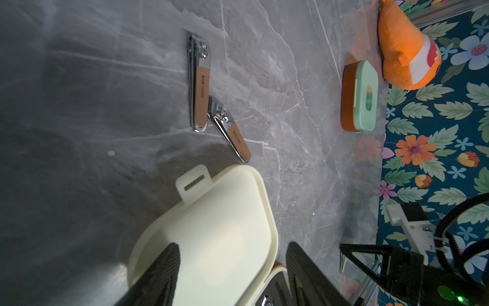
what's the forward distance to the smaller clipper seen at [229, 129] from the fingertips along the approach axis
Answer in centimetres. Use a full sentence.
The along-axis distance from the fingertips to the smaller clipper seen at [229, 129] works out to 6.5 centimetres.
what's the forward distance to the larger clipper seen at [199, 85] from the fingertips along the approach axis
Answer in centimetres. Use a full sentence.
The along-axis distance from the fingertips to the larger clipper seen at [199, 85] works out to 6.0 centimetres.
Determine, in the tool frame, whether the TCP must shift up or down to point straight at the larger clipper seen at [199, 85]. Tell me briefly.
Move up.
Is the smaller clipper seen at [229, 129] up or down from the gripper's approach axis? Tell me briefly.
It's up.
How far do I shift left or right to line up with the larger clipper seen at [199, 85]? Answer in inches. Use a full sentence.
The sideways correction needed to align the end effector with the larger clipper seen at [199, 85] is 1.0 inches left.
